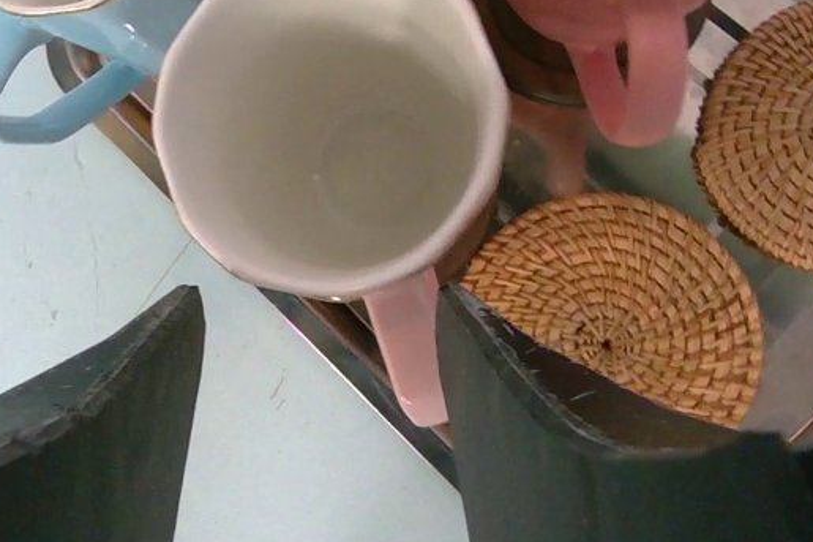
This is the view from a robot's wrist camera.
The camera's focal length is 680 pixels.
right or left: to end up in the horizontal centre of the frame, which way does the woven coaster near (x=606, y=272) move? Left.
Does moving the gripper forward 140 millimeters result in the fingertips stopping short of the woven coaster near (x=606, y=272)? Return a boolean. False
